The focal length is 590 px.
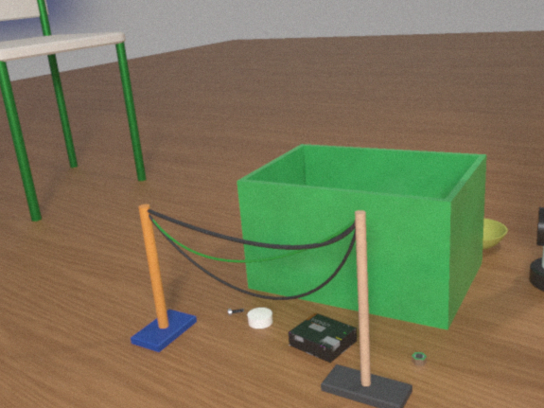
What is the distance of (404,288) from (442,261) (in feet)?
0.275

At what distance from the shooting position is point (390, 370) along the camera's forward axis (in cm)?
87.5

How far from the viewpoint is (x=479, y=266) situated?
3.765 feet

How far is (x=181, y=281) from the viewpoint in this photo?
47.16 inches

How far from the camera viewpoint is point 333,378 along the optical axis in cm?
84.5

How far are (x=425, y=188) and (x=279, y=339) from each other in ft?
1.402

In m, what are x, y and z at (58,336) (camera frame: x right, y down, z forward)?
(-0.378, 0.234, 1.035)

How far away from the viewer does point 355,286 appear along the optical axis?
3.356ft

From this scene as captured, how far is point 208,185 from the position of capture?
178.7cm

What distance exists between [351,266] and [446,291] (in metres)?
0.159

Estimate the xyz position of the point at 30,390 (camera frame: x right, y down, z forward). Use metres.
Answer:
(-0.369, 0.285, 0.894)

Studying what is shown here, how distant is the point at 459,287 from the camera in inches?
39.59

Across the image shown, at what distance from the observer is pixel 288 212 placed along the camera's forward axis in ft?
3.413

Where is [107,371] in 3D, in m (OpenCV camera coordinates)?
(-0.260, 0.264, 0.925)

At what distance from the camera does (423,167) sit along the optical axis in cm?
115.3
